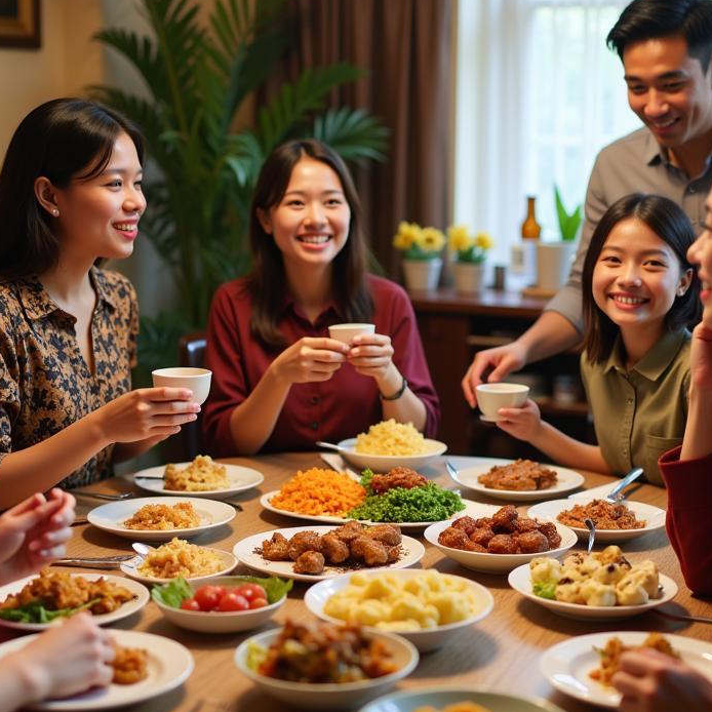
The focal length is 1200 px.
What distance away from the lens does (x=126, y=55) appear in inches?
192

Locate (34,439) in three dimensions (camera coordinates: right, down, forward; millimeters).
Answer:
(-654, 170, 2441)

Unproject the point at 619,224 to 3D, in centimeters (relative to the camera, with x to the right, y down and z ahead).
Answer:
(57, -29, 263)

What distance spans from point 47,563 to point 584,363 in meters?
1.45

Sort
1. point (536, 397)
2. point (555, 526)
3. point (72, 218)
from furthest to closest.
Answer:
1. point (536, 397)
2. point (72, 218)
3. point (555, 526)

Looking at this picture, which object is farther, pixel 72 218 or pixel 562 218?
pixel 562 218

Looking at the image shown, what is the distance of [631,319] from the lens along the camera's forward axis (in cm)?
254

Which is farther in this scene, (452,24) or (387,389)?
(452,24)

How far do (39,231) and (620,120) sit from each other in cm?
324

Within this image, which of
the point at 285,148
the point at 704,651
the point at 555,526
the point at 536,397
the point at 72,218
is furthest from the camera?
the point at 536,397

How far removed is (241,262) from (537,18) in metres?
1.66

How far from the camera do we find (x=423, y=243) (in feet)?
16.1

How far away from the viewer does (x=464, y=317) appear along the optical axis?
467cm

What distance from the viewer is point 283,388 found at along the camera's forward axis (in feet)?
8.99

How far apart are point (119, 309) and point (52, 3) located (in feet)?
9.10

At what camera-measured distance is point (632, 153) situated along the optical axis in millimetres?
3555

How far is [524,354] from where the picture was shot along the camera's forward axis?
304 cm

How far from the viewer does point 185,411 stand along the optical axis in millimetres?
2169

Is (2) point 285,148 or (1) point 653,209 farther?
(2) point 285,148

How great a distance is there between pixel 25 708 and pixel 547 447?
1.50m

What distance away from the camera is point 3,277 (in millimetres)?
2458

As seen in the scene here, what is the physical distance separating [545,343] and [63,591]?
183cm

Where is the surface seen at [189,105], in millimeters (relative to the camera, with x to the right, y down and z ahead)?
(-689, -1037, 4979)
